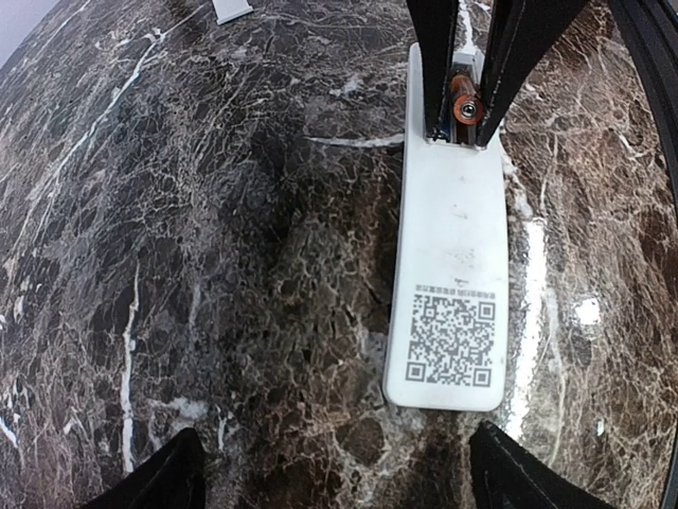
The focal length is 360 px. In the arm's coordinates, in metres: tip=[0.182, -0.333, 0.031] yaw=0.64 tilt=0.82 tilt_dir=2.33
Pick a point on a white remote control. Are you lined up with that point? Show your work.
White remote control: at (446, 363)
Going straight down, the gripper lands at: (347, 440)
Error right in the image ~ 0.031 m
Error up in the image ~ 0.023 m
Image right, in the arm's axes = (cos(yaw), sin(yaw)) = (cos(0.64), sin(0.64)) = (0.802, 0.597)
Image up, in the arm's axes = (-sin(yaw), cos(yaw)) = (-0.597, 0.802)
Move = error right * image right + error up * image up = 0.031 * (0.802, 0.597) + 0.023 * (-0.597, 0.802) = (0.011, 0.037) m
Goal = tip + move = (0.182, -0.333) + (0.011, 0.037) = (0.193, -0.296) m
Distance to move = sqrt(0.011**2 + 0.037**2) = 0.039 m
Lined up (within 0.02 m)? 0.039 >= 0.02, so no
